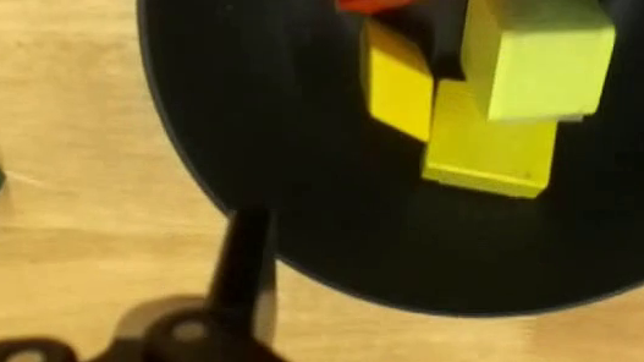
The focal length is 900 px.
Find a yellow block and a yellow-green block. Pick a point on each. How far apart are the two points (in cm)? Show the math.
Yellow block: pixel (488, 157), depth ≈ 25.6 cm
Yellow-green block: pixel (537, 49), depth ≈ 23.6 cm
Difference in the image plane ≈ 3.0 cm
Depth difference = 25.6 − 23.6 = 2.0 cm
Distance = √(difference in the image plane² + depth difference²) = √(3.0² + 2.0²) = 3.6 cm
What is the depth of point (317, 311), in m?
0.340
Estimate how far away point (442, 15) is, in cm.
26.9
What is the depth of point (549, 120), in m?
0.254
